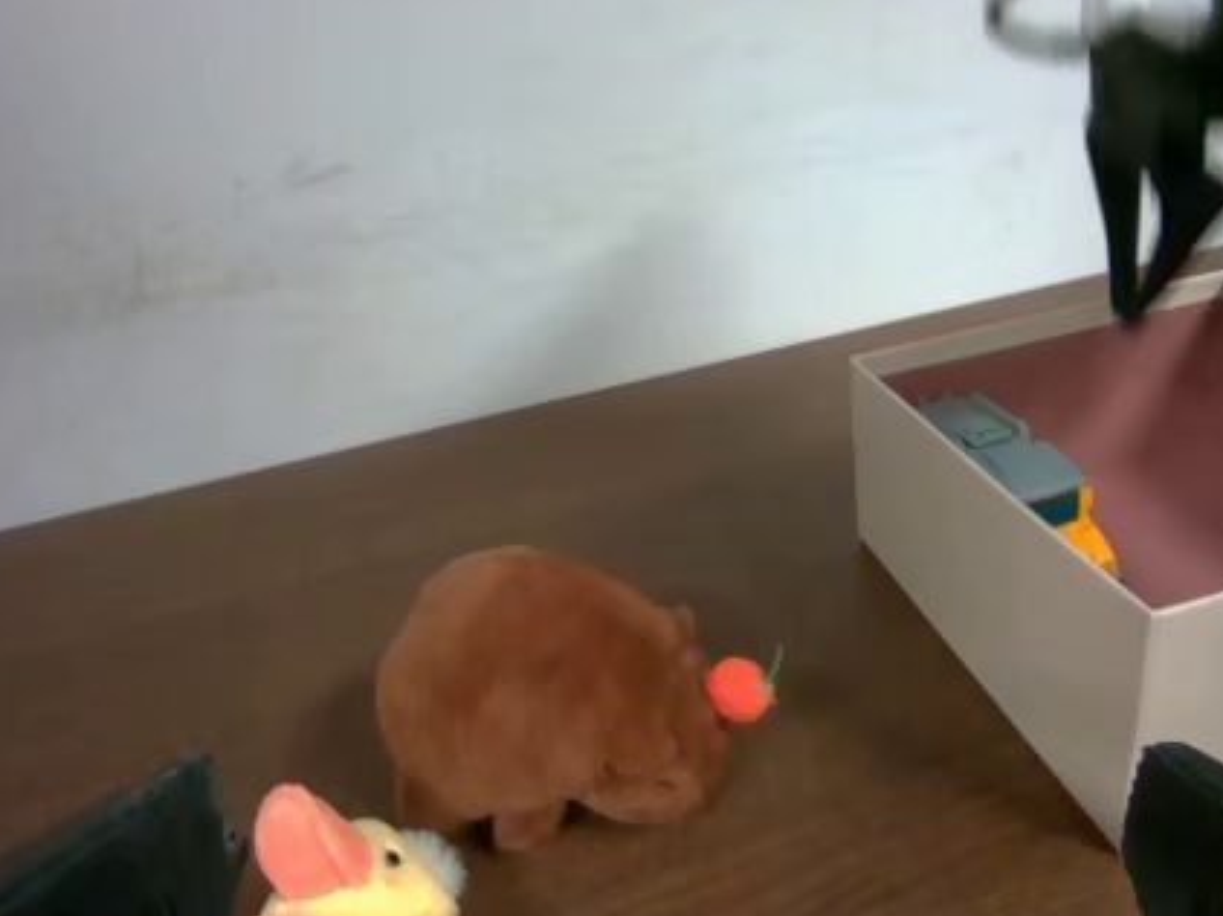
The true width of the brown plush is 104 millimetres.
